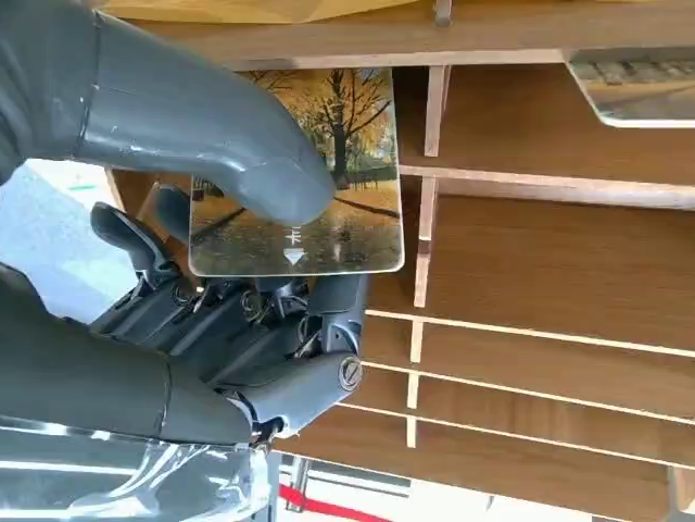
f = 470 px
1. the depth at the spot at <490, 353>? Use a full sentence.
From the lens, the spot at <490, 353> is about 198 millimetres away.
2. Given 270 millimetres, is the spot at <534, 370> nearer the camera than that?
Yes
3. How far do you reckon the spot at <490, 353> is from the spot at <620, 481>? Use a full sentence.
The spot at <620, 481> lies at a distance from the spot at <490, 353> of about 87 millimetres.
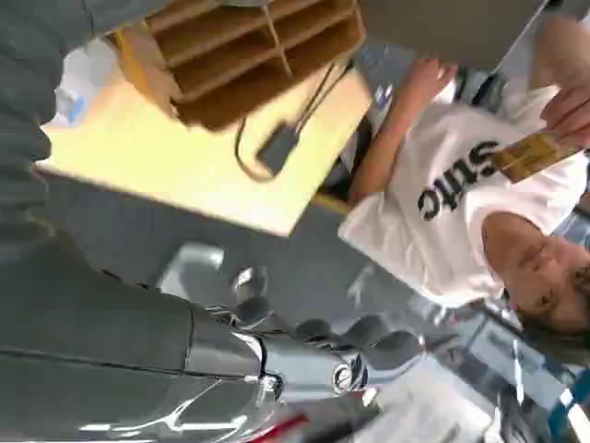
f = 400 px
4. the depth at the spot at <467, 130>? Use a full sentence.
From the lens, the spot at <467, 130> is about 818 millimetres away.
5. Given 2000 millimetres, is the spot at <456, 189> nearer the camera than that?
Yes
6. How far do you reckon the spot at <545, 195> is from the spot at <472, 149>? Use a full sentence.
The spot at <472, 149> lies at a distance from the spot at <545, 195> of about 165 millimetres.
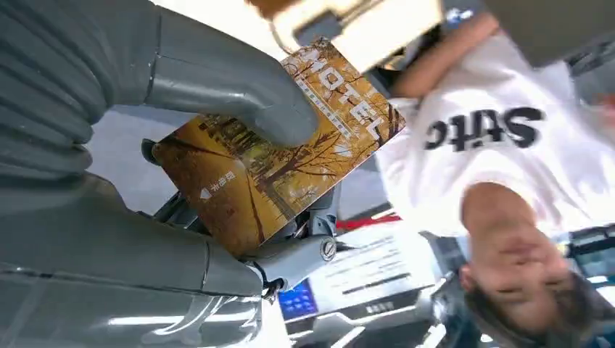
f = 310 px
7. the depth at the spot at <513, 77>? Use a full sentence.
From the lens, the spot at <513, 77> is about 630 millimetres away.
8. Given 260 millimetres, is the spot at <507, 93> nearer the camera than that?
No
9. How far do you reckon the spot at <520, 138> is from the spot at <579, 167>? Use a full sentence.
The spot at <579, 167> lies at a distance from the spot at <520, 138> of about 110 millimetres.
